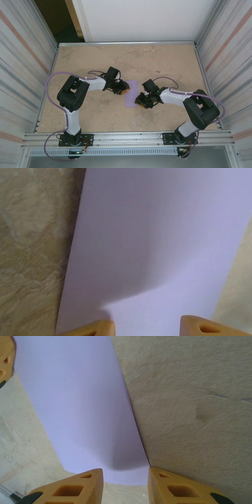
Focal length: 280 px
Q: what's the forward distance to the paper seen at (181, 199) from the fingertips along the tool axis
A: 0.5 in.
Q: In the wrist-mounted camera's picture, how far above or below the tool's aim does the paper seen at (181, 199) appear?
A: Up: 1.6 in.
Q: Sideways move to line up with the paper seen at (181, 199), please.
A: Right: 0.4 in.
